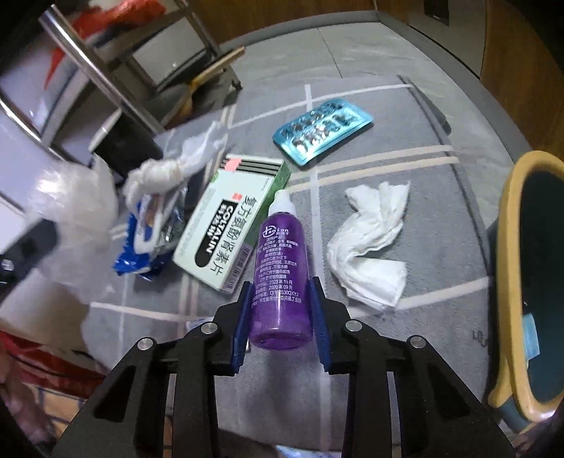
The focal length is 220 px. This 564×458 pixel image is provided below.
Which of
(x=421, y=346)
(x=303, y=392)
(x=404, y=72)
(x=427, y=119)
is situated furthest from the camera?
(x=404, y=72)

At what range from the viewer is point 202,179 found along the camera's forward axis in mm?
243

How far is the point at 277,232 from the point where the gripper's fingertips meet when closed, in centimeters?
3.7

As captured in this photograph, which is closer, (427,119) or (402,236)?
(402,236)

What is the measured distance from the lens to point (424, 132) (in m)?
0.17

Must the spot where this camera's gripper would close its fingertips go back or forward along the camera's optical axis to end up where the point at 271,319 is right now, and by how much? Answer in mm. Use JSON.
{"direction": "back", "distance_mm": 38}

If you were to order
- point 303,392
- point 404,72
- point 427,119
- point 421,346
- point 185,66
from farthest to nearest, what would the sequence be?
point 185,66 → point 404,72 → point 427,119 → point 303,392 → point 421,346

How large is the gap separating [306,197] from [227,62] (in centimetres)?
57.3

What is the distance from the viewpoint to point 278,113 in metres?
0.25

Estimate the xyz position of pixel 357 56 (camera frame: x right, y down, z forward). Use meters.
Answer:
(0.312, -0.737, 0.643)

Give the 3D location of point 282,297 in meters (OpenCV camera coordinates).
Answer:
(0.000, 0.030, 0.098)

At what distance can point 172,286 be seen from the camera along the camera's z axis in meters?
0.20

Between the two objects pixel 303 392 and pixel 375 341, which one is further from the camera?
pixel 303 392

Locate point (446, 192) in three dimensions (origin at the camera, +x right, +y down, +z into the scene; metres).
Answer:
(0.135, -0.033, 0.140)

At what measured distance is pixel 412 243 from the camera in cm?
13.8

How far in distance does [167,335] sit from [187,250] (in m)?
0.09

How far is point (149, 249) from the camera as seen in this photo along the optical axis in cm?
19.0

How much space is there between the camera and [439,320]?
0.11 meters

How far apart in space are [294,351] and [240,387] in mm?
55

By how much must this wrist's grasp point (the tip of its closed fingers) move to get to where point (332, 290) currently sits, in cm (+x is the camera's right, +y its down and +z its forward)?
(3.4, 0.5, 1.8)

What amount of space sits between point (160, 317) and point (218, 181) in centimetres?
15.4

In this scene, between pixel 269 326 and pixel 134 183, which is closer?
pixel 269 326

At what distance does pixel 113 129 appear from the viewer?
20.4 centimetres

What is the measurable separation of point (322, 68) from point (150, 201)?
0.81 metres

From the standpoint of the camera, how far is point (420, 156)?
0.525ft

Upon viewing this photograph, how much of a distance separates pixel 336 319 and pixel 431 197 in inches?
5.20

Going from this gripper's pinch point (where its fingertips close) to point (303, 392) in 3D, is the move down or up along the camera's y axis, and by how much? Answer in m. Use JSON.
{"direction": "down", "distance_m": 0.077}
